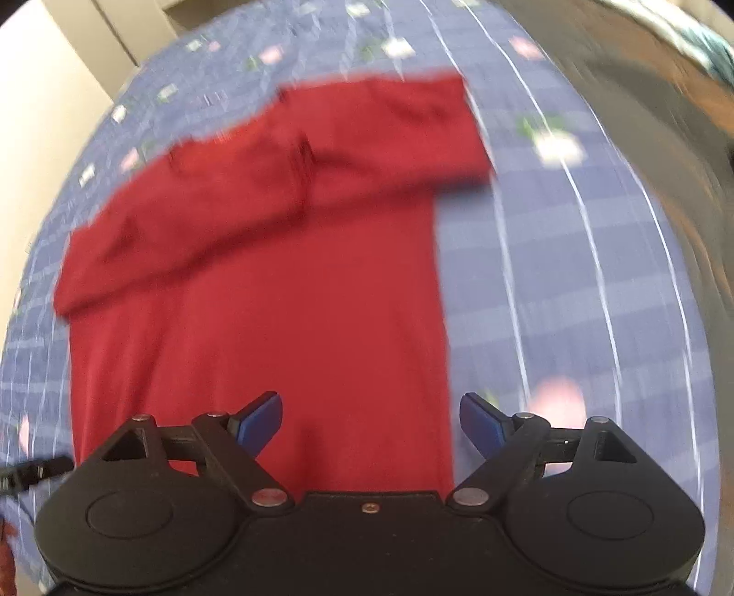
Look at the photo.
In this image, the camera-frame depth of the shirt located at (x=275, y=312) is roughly nine inches.
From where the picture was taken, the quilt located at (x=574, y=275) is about eight inches away.
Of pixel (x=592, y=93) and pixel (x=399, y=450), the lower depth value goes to pixel (x=399, y=450).
